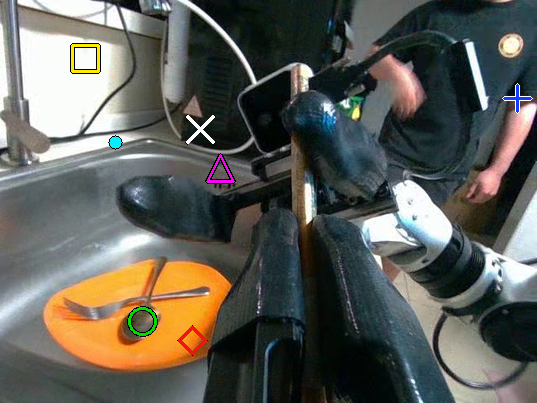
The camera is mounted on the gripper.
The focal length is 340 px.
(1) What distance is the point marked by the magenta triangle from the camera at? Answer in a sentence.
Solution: The point marked by the magenta triangle sits 646 mm from the camera.
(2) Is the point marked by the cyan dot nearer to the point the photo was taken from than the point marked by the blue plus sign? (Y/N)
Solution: Y
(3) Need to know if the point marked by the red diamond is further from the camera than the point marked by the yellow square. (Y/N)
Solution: N
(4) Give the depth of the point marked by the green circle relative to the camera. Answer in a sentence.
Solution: The point marked by the green circle is at a depth of 397 mm.
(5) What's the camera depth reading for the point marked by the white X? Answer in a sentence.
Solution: The estimated depth of the point marked by the white X from the camera is 693 mm.
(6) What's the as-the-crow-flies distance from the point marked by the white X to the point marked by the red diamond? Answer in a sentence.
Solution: Taking depth into account, the point marked by the white X and the point marked by the red diamond are 435 mm apart.
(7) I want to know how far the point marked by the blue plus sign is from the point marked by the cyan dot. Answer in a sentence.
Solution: The real-world distance between the point marked by the blue plus sign and the point marked by the cyan dot is approximately 1164 mm.
